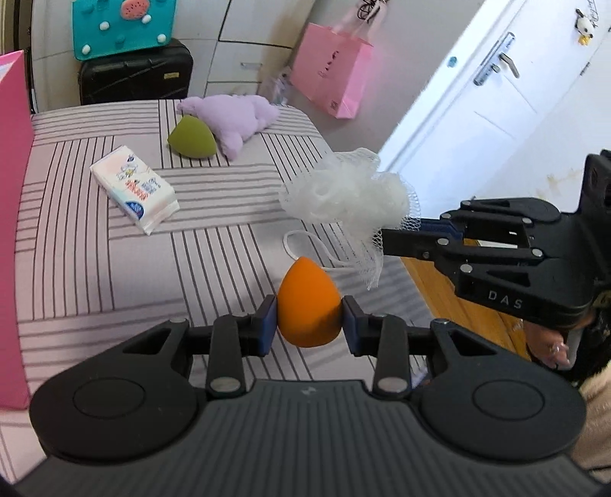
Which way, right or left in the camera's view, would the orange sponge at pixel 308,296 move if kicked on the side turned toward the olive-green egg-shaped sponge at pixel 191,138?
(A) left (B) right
(B) right
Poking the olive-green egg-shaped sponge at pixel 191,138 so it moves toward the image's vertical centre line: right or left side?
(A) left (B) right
(A) left
